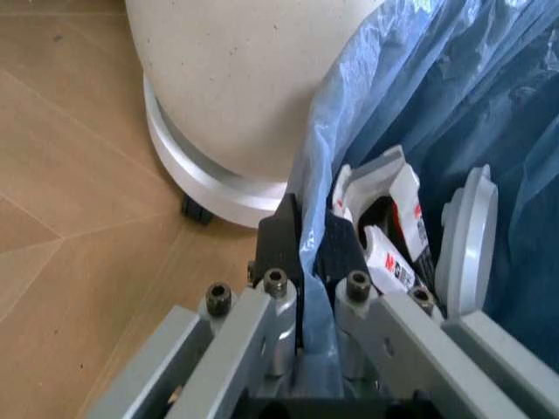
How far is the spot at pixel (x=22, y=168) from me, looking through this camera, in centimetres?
44.8 centimetres
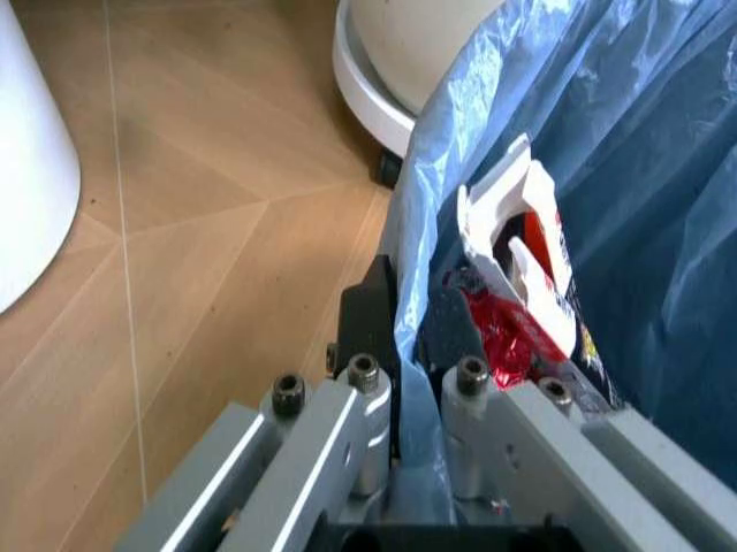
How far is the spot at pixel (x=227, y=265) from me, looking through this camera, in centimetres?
50.7 centimetres
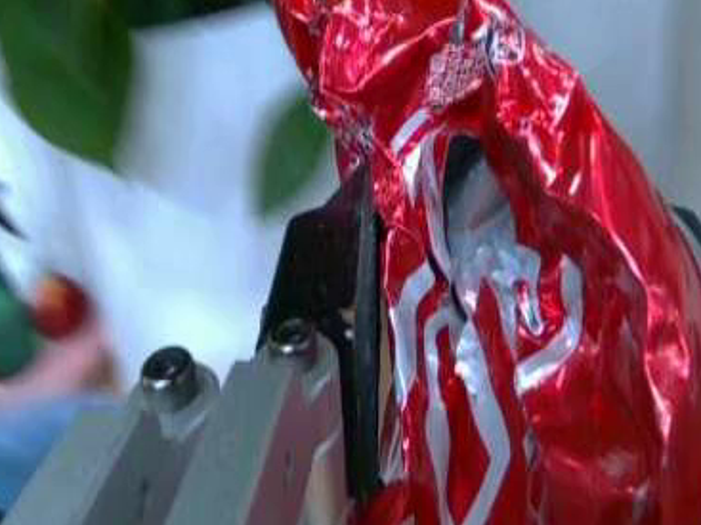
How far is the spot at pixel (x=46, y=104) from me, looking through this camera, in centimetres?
49.0 centimetres
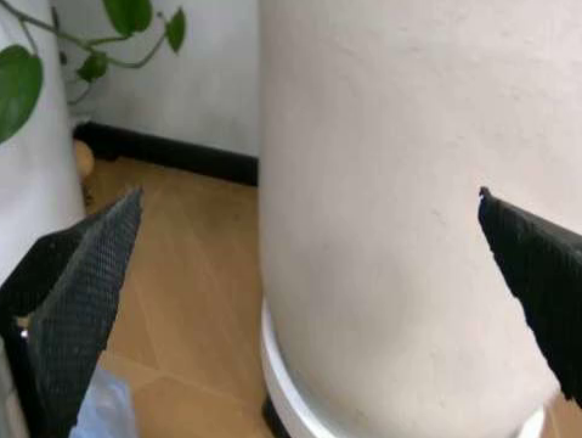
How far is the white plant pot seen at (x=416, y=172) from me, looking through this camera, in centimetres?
27.5 centimetres
